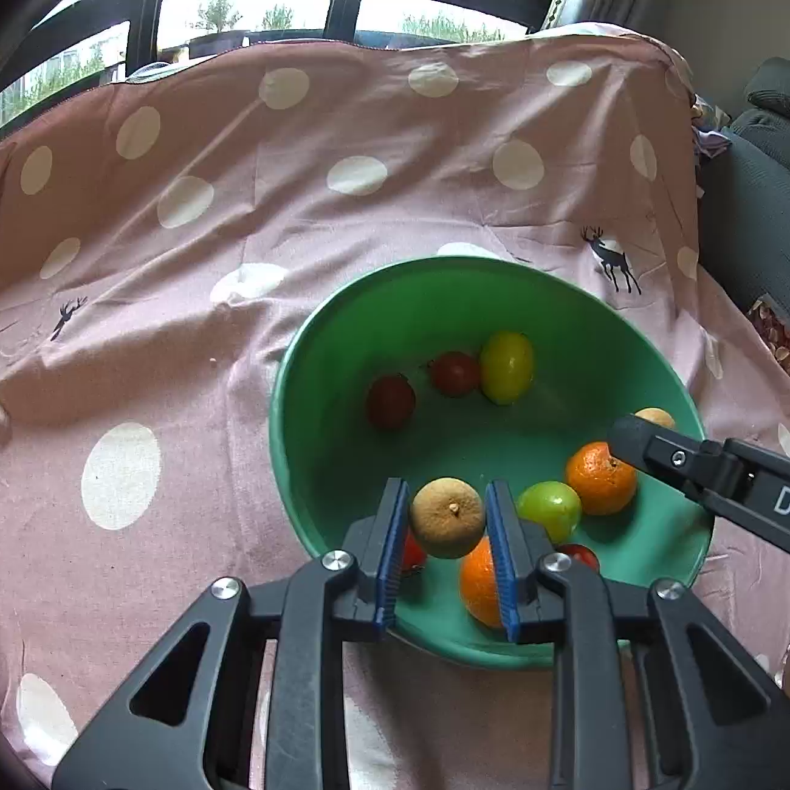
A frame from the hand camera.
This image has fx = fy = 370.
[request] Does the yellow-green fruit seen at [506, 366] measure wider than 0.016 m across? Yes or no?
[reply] Yes.
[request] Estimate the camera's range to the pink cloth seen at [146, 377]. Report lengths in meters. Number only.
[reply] 0.182
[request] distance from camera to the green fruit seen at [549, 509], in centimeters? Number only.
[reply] 16.4
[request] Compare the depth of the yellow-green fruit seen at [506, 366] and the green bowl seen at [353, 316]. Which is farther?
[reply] yellow-green fruit
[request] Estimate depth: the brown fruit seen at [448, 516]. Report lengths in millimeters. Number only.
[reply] 117
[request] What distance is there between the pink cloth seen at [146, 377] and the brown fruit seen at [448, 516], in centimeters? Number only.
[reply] 21.5
